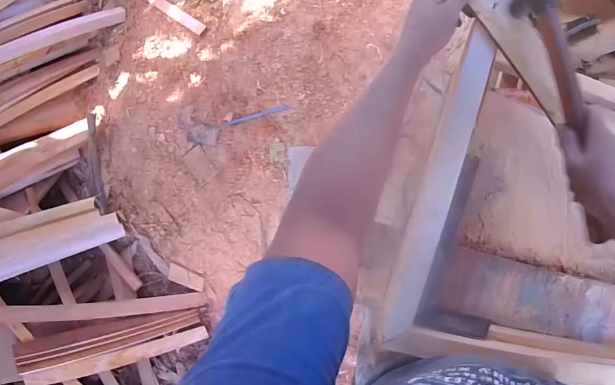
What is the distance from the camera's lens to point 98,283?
1401 mm

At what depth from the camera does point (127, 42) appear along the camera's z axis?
1.45 m

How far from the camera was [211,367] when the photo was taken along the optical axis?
0.715 feet

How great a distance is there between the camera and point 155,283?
143.2cm

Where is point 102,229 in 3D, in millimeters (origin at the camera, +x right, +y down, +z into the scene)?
(-727, 144, 1259)

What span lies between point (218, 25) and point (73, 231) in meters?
0.90

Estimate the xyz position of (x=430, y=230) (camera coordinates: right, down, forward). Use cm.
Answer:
(14.0, 4.5, 44.8)

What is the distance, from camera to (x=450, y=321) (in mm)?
455

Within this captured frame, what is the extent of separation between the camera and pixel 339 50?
1.41m

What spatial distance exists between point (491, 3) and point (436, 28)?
0.10 m

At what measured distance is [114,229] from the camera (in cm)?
132.1

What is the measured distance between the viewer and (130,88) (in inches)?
56.14

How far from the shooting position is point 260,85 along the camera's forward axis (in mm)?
1422

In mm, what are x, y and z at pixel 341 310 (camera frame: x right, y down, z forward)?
(21, 86, 284)
